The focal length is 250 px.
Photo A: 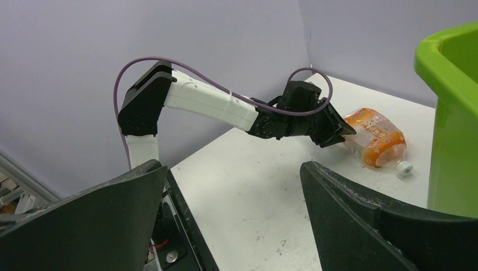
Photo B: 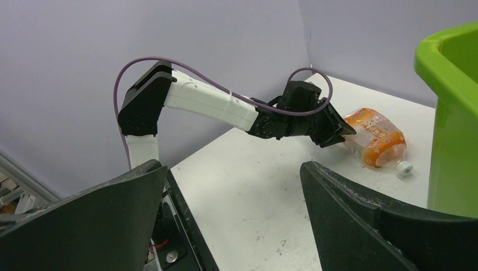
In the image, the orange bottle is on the right.
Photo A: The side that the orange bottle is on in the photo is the right.
